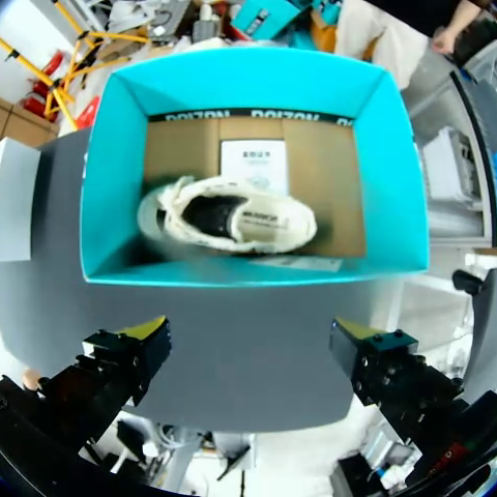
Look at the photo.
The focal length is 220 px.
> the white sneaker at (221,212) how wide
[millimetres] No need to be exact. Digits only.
82
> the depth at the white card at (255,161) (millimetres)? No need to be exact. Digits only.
346
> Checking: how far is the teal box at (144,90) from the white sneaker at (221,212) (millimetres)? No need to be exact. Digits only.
238
